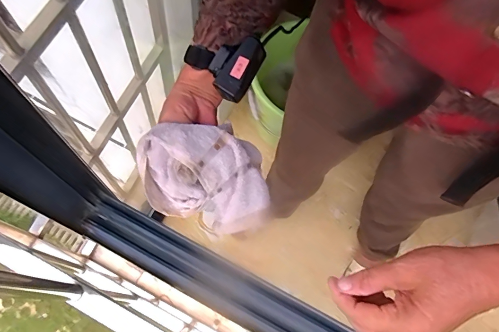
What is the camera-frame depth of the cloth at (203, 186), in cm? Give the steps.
Edge pixels: (140, 179), (264, 179)
Real size across the line of sight ≈ 13.4 cm
Apparent size = 264 - 140 = 124 px
Focal length ≈ 370 px
Depth = focal length · real size / apparent size = 370 · 13.4 / 124 = 40.0 cm
